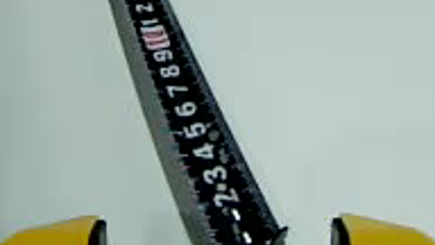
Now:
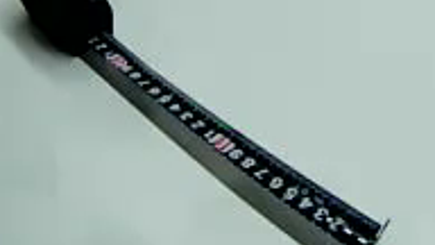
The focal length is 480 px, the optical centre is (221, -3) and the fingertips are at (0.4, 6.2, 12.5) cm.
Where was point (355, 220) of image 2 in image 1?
[251, 206]
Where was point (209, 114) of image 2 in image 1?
[164, 0]
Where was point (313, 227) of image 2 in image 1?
[193, 193]
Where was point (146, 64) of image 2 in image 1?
out of view
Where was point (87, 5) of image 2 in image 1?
out of view
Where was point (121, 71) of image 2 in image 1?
out of view
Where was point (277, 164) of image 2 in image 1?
[202, 87]
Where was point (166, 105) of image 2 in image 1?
out of view
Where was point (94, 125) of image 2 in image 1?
out of view
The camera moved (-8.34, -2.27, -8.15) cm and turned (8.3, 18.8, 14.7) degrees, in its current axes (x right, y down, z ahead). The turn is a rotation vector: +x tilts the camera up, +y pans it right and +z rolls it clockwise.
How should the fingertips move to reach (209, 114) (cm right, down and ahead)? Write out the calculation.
In image 1: (164, 0)
Lens distortion: small
With the camera's turn undone = (164, 0) rotated by (-8.3, -18.8, -14.7) degrees = (3, 112)
Parallax in x = 3 − 209 = -206 px
Pixels from centre = 3 − 221 = -218 px
Depth = (focal length × move right − pixels from centre × move ahead) / parallax = (480 × (-8.34) − (-218) × (-8.15)) / (-206) = (-4003.2 − 1776.7) / (-206) = -5779.9 / (-206) = 28.1 cm
Right of the camera ≈ -0.7 cm
Down from the camera ≈ 7.0 cm
From the fingertips = (right, down, depth) − fingertips = (-0.7, 7.0, 28.1) − (0.4, 6.2, 12.5) = (-1.1, 0.8, 15.6) cm
Between the fingers? no
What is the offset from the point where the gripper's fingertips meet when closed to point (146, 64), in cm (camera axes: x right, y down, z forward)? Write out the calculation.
In image 1: out of view, so can't triangulate
Depth by eye ≈ 31.9 cm
Right of the camera ≈ -5.1 cm
Down from the camera ≈ 4.6 cm
From the fingertips = (right, down, depth) − fingertips = (-5.1, 4.6, 31.9) − (0.4, 6.2, 12.5) = (-5.5, -1.6, 19.4) cm
Between the fingers? no
